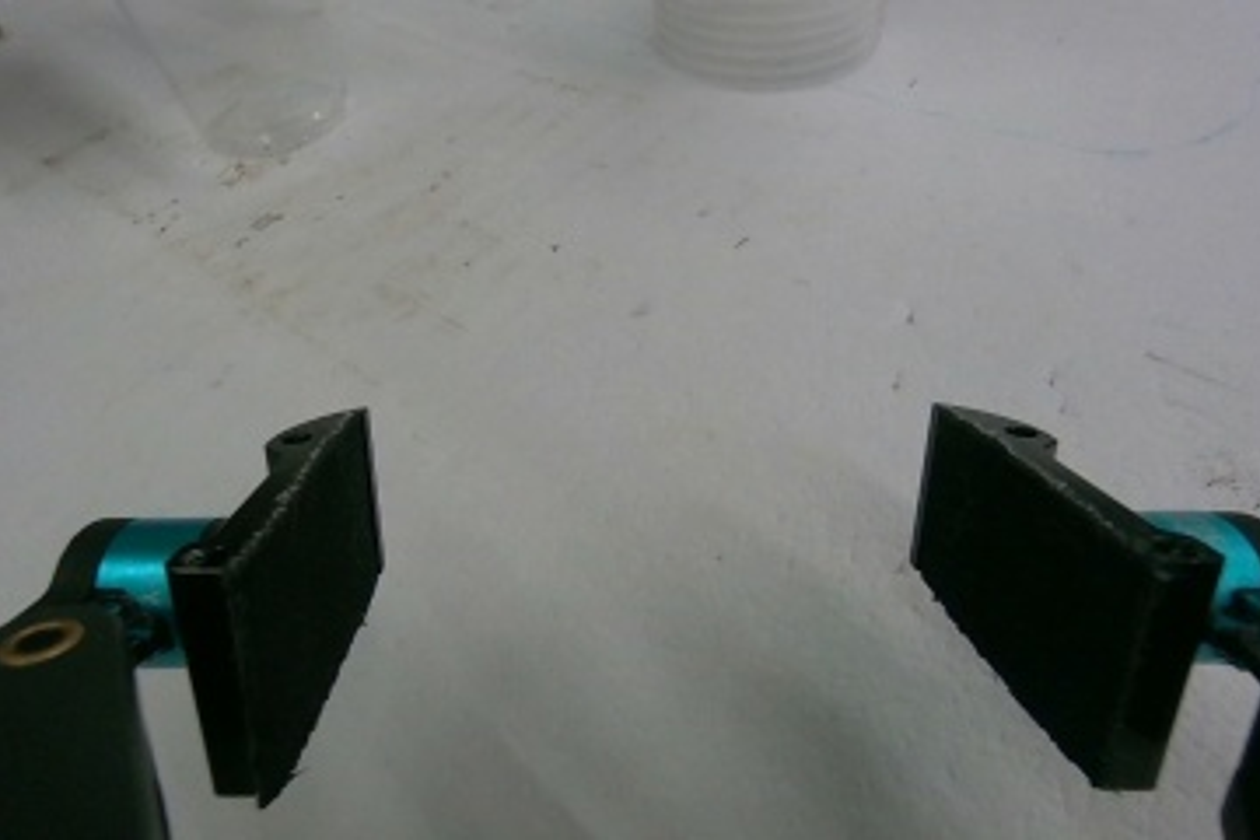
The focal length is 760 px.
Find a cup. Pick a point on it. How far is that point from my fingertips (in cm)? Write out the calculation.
Where the fingertips would meet: at (625, 477), depth: about 11.2 cm
Cup: at (761, 43), depth: about 21.1 cm
Forward = object depth - fingertip depth = 21.1 - 11.2 = 9.9 cm
Right of the fingertips: about 4.6 cm
Down from the fingertips: about -11.4 cm
Distance = sqrt(forward^2 + right^2 + down^2) = sqrt(9.9^2 + 4.6^2 + (-11.4)^2) = 15.8 cm
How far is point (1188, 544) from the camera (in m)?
0.064
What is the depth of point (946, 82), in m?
0.215
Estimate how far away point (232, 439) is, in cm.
15.4
